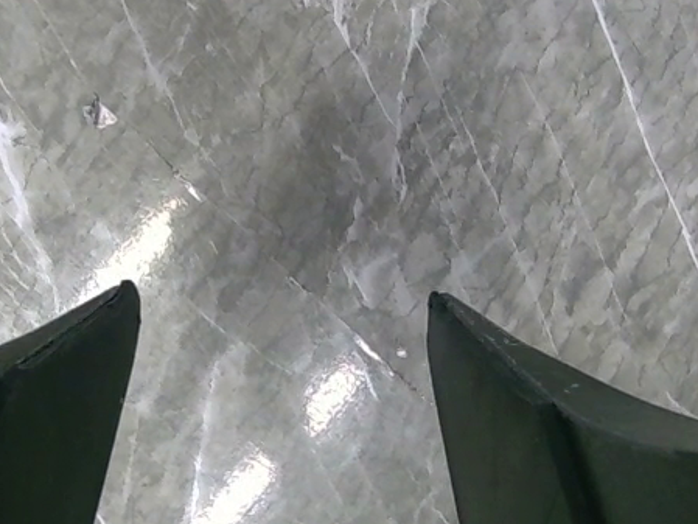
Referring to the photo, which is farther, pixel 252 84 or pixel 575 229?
pixel 575 229

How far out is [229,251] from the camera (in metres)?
0.25

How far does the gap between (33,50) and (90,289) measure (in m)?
0.10

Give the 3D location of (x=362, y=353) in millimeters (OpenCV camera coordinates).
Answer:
(6, 39, 266)

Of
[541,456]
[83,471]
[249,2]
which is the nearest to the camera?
[541,456]

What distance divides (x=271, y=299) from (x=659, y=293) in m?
0.17

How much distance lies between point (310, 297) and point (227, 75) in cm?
9.9

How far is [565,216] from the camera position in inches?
10.79

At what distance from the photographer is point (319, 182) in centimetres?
25.5

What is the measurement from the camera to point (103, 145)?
24.0 cm

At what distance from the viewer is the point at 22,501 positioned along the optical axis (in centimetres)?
8.9

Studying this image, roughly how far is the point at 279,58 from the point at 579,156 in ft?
0.45

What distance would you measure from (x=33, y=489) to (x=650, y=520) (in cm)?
8.5

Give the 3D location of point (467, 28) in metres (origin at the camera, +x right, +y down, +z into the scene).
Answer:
(0.050, -0.099, 0.258)

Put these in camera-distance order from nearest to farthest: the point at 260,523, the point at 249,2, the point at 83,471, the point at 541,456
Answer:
the point at 541,456 < the point at 83,471 < the point at 249,2 < the point at 260,523

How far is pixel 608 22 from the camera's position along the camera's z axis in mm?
267

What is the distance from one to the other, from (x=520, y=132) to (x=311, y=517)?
19.1cm

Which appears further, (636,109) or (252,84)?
(636,109)

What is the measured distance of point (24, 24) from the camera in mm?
229

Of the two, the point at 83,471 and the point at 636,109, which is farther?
the point at 636,109

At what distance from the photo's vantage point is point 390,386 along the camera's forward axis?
10.63 inches

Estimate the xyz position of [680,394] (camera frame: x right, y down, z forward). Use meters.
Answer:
(0.152, 0.060, 0.292)

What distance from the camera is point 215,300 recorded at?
0.25 metres
